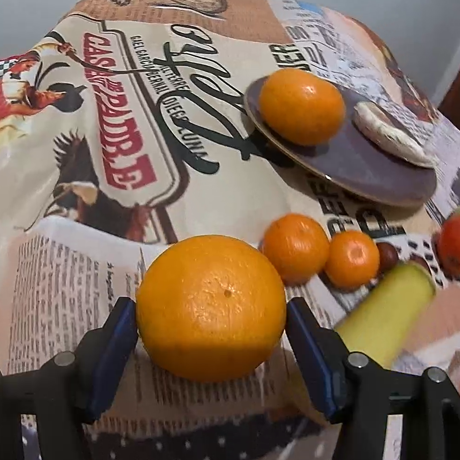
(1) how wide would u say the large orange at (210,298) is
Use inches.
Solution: 2.2 in
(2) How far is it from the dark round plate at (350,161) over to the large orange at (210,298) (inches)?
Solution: 7.4 in
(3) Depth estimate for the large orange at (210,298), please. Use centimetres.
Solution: 9.5 cm
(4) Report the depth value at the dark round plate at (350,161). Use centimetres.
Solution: 21.7 cm
